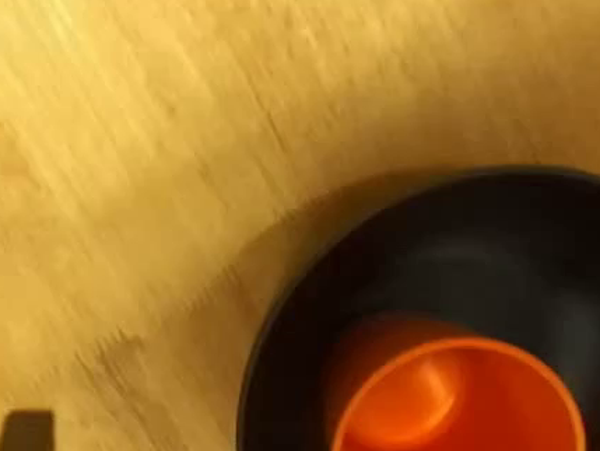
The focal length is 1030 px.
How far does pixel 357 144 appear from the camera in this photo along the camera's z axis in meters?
0.385

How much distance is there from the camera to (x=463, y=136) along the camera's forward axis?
39.1 centimetres

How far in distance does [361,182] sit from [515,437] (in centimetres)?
10.6

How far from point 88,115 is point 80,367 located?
95 mm

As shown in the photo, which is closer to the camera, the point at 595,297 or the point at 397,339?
the point at 397,339

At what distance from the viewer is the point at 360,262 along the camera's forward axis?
0.379 m

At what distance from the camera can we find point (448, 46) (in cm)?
38.5

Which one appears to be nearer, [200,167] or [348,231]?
[348,231]

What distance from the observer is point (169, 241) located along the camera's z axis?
38.0cm

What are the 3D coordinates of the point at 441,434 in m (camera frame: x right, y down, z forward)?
(0.052, 0.078, 0.389)

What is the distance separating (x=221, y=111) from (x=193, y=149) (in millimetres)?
17

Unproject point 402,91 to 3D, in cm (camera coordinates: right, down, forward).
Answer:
(3.5, -4.7, 38.5)

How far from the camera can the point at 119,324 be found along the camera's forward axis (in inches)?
15.04

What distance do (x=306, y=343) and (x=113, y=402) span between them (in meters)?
0.078

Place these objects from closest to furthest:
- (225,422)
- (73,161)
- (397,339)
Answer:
(397,339) → (73,161) → (225,422)

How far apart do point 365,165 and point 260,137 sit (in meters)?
0.040

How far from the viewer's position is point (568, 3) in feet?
1.277

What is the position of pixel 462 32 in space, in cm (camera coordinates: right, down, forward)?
(5.5, -6.7, 38.5)

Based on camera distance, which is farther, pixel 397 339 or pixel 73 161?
pixel 73 161

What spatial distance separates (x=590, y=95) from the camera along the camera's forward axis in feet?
1.299

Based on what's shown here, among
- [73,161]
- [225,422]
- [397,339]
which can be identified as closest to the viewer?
[397,339]

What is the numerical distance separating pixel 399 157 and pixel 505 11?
61 millimetres

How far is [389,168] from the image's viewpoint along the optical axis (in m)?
0.388
